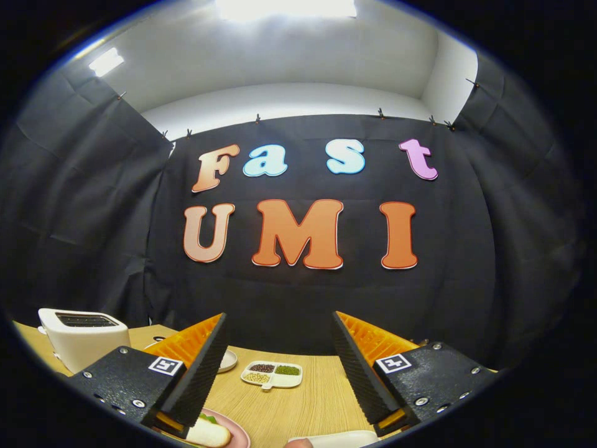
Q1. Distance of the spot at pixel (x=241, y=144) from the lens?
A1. 43 inches

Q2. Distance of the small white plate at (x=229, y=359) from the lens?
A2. 18 inches

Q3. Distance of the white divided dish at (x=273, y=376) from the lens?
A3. 15 inches

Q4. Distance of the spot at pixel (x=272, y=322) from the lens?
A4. 28 inches

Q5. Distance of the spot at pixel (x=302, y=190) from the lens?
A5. 35 inches

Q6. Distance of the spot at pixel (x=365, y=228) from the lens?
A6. 31 inches

